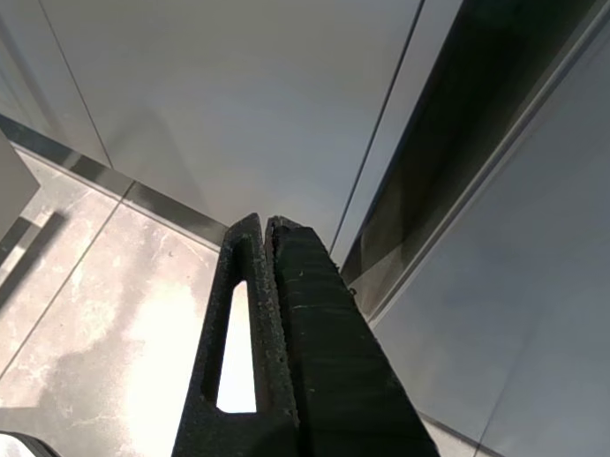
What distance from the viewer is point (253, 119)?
1.618ft

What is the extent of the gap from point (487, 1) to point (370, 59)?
0.260 ft

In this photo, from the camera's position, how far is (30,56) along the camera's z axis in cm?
58.1

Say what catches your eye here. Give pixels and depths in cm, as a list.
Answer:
- floor (115, 325): 79.1 cm

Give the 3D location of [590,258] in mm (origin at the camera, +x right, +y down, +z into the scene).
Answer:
(174, 20, 379)

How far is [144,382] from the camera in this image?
0.767m

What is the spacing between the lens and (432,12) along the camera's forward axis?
1.053 ft

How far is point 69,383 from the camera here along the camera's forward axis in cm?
75.6

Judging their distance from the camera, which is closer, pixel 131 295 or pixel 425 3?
pixel 425 3

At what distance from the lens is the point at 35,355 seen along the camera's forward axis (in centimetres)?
76.4

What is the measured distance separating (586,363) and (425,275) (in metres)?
0.143

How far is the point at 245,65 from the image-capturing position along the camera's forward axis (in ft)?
1.421

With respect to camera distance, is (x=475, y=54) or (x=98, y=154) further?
(x=98, y=154)

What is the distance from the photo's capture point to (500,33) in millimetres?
332

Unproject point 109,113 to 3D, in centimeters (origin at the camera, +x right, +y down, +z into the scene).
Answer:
(-22.2, -13.0, 61.8)

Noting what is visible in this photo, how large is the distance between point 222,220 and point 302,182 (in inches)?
8.63

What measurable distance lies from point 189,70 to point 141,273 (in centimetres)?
43.1

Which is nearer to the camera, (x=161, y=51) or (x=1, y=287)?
(x=161, y=51)
